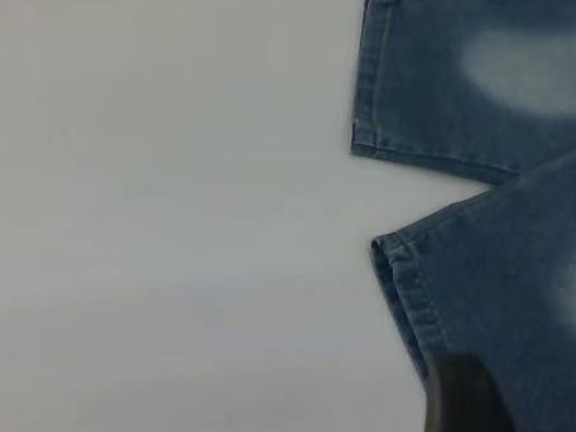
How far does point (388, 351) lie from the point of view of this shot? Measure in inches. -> 18.3
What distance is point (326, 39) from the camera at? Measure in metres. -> 0.634
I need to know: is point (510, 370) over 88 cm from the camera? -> Nope.
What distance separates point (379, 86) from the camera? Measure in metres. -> 0.596
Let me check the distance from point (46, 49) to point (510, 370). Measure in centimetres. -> 43.2
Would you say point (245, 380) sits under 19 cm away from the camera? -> Nope.
